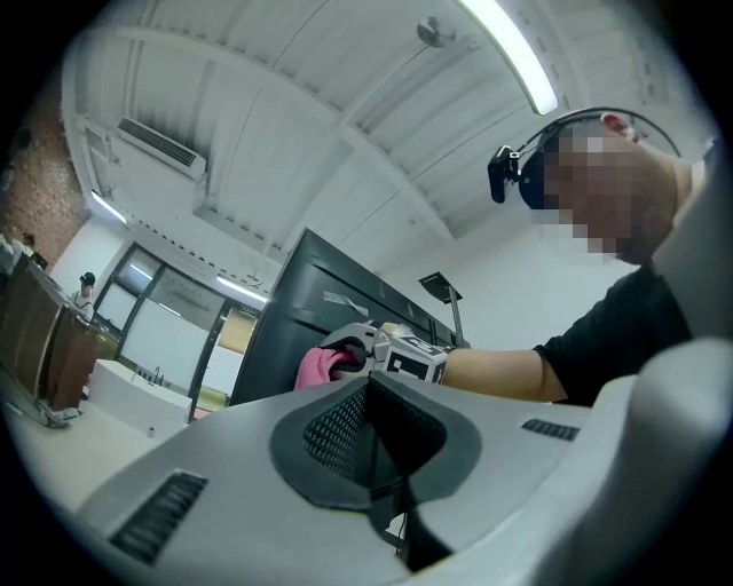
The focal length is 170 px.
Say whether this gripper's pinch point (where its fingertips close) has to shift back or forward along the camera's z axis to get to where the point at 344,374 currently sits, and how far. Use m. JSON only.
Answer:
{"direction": "forward", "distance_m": 0.143}

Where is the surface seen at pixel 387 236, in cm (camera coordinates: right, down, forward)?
(22.5, -62.1, 188.0)

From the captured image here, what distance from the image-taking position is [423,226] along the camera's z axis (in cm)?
171.2

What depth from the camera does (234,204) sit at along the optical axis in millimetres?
1587

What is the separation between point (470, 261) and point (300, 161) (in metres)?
1.73

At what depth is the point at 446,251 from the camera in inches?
64.36

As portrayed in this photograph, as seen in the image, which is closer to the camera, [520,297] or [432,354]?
[432,354]

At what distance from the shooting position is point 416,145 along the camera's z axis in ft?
3.56

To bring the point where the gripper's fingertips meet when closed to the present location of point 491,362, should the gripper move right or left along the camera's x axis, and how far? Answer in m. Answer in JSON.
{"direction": "right", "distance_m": 0.160}

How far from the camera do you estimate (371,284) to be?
51.2cm

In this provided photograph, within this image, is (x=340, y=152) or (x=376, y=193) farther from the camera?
(x=376, y=193)

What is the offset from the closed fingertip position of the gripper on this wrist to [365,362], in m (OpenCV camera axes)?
(-0.010, 0.051, 0.134)

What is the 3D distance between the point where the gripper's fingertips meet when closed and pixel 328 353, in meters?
0.18

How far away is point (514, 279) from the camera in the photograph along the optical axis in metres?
1.03

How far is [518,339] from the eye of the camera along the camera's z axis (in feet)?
2.90

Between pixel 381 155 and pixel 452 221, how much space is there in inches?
38.67

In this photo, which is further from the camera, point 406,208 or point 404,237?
point 404,237

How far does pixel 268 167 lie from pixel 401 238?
1.54 meters

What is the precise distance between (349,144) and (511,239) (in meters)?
1.50

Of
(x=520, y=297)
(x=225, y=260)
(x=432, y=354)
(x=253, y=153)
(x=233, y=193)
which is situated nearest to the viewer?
(x=432, y=354)

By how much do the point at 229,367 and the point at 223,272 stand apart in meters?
1.81

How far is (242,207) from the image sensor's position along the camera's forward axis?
5.360ft

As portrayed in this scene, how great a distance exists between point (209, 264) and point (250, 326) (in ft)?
4.78

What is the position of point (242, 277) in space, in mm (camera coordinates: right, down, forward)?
(-2278, -255, 2739)

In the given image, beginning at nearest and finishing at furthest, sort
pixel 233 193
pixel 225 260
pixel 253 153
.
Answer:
pixel 253 153 → pixel 233 193 → pixel 225 260

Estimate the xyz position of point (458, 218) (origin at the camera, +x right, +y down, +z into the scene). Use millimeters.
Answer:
(926, -750, 1562)

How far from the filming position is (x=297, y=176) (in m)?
1.37
